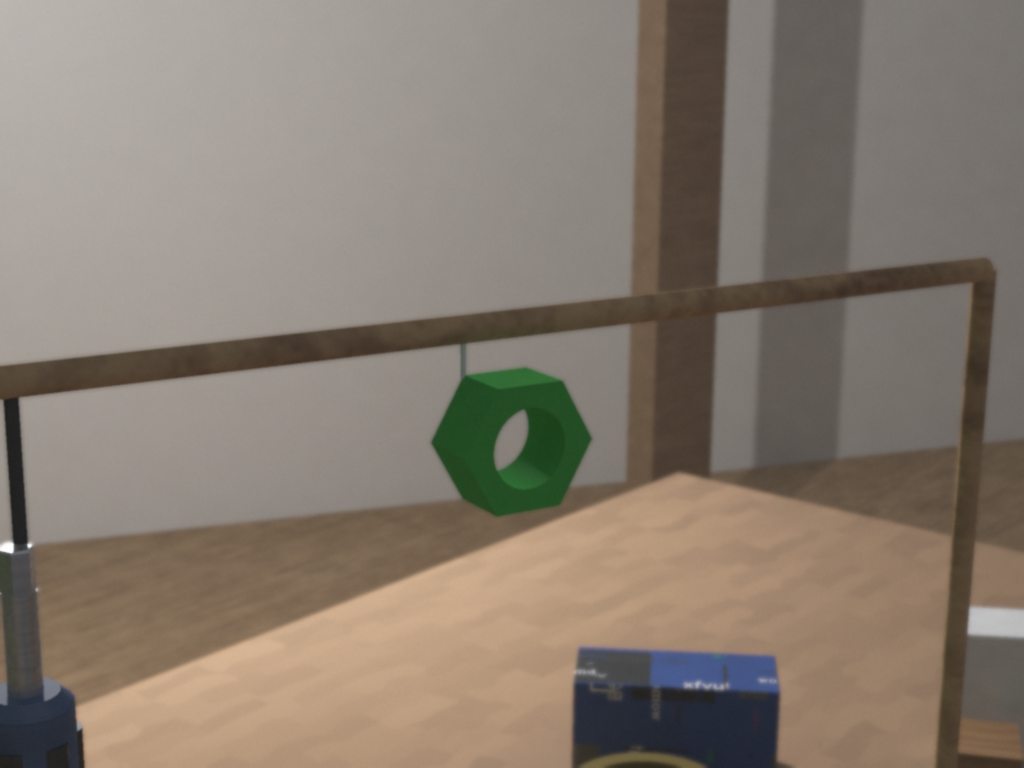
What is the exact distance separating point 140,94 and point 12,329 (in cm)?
52.9

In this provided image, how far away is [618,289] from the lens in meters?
3.706

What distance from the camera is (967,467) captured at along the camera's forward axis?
50.5 cm

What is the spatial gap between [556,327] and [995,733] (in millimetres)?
722

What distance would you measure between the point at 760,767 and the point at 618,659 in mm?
113

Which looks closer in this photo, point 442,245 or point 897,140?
point 442,245

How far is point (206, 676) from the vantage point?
4.016ft

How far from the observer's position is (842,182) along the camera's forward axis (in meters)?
3.851

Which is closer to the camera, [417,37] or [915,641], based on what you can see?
[915,641]

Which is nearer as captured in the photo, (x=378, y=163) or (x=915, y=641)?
(x=915, y=641)

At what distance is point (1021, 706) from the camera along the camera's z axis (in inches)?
42.10

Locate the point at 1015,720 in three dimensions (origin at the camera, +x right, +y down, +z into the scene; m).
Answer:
(0.329, 0.220, 1.072)

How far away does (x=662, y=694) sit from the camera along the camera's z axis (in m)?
1.036

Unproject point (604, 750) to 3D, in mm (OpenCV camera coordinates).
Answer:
(59, 234, 1049)

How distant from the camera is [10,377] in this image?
1.126ft

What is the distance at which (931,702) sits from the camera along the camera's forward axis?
46.90 inches

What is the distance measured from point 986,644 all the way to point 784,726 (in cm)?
16.2
